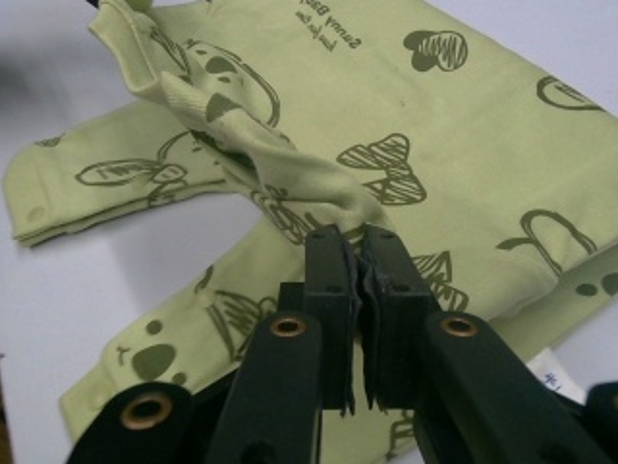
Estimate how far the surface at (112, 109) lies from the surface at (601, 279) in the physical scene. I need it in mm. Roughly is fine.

280

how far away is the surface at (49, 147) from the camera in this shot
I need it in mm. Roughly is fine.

248

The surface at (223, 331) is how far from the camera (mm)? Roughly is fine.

168

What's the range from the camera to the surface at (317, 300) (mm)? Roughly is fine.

77

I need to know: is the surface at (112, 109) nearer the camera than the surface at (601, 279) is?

No.

